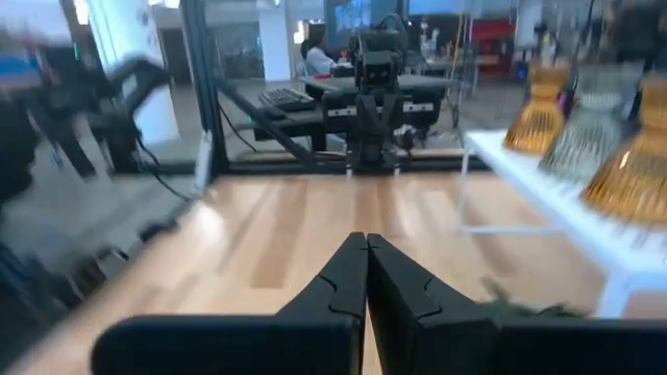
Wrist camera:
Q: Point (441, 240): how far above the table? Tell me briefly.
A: Measured up from the table, point (441, 240) is at 0.0 centimetres.
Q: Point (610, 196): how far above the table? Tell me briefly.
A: Point (610, 196) is 16.8 centimetres above the table.
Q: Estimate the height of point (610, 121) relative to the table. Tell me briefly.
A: Point (610, 121) is 20.5 centimetres above the table.
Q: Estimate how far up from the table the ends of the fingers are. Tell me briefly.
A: The fingertips are 21.4 centimetres off the table.
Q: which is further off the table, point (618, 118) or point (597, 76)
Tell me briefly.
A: Of point (618, 118) and point (597, 76), point (597, 76) is higher.
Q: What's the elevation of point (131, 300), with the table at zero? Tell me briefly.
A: Relative to the table, the height of point (131, 300) is 0.0 centimetres.
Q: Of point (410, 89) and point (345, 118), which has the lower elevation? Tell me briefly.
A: The one that's lower is point (345, 118).
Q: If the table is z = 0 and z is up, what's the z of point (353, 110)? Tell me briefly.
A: Relative to the table, the height of point (353, 110) is 16.8 centimetres.
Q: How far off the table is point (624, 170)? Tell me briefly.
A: Point (624, 170) is 18.6 centimetres above the table.
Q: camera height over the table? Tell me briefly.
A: The camera is 27.6 centimetres above the table.
